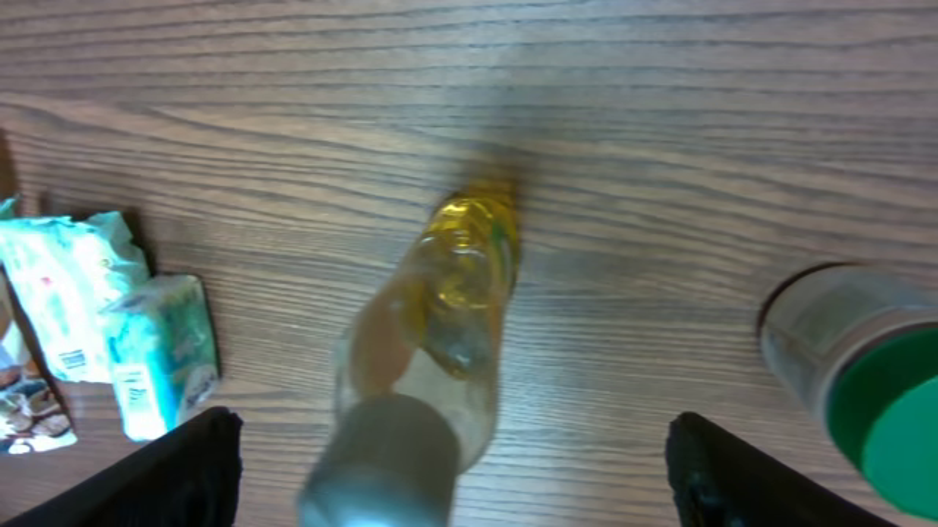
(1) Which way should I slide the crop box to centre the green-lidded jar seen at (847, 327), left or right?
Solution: Right.
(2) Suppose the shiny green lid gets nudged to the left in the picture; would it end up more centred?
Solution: Yes.
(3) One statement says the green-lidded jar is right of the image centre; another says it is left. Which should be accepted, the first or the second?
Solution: The first.
